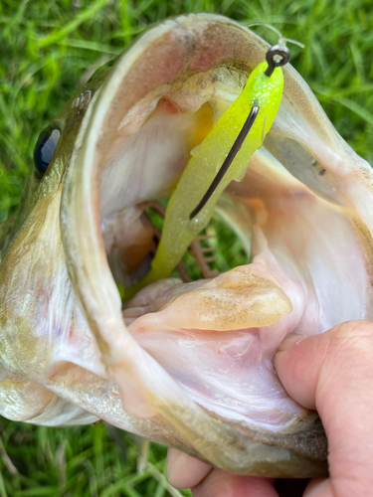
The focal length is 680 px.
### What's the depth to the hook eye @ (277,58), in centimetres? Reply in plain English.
The hook eye @ (277,58) is at a depth of 19.6 cm.

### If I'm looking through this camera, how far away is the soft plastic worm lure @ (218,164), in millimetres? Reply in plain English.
The estimated depth of the soft plastic worm lure @ (218,164) from the camera is 218 mm.

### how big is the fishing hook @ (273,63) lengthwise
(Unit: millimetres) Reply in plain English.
At its longest, the fishing hook @ (273,63) measures roughly 55 mm.

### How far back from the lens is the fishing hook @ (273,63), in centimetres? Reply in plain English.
The fishing hook @ (273,63) lies at roughly 19.1 cm from the camera.

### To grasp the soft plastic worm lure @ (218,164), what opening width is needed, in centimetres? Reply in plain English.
The soft plastic worm lure @ (218,164) is approximately 1.7 cm in width.

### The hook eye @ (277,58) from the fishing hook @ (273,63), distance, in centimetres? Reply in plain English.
The distance separating the hook eye @ (277,58) and the fishing hook @ (273,63) is roughly 0.7 cm.

